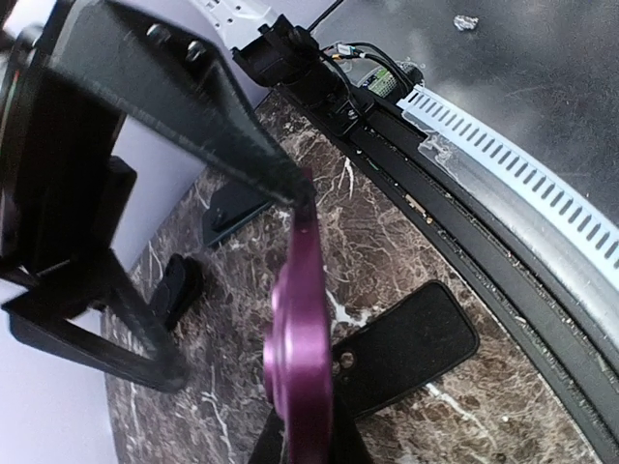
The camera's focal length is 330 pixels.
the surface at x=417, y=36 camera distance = 15.2 inches.
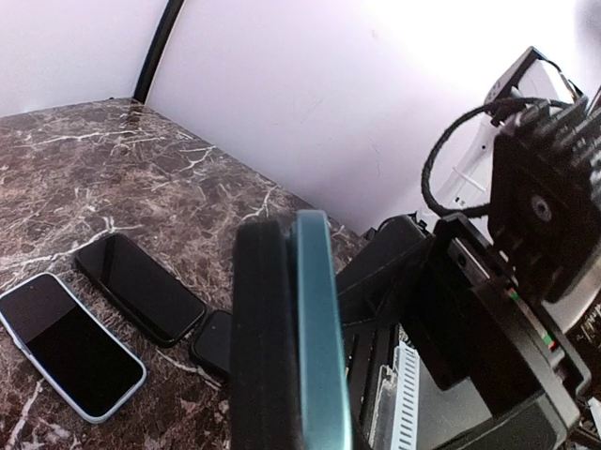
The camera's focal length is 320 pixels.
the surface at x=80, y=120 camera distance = 20.7 inches.
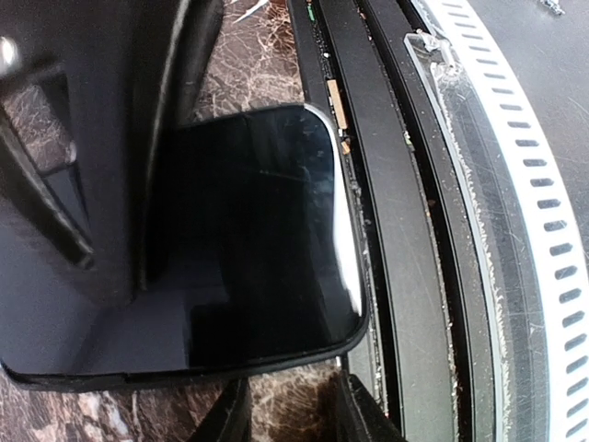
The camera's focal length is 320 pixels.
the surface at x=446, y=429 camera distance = 3.5 inches.
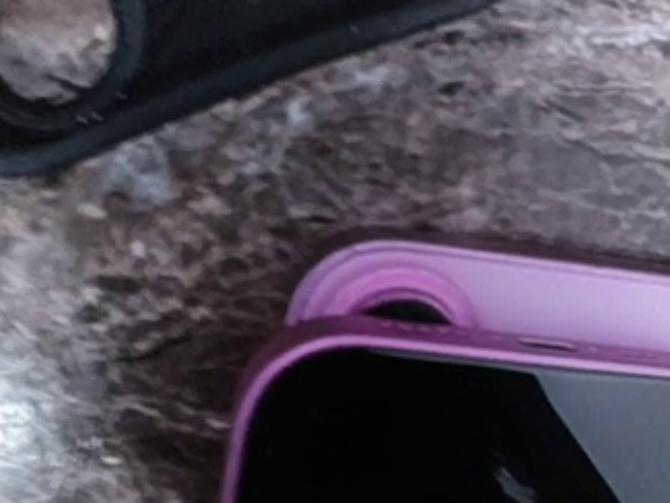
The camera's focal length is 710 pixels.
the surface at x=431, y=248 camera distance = 3.3 inches.
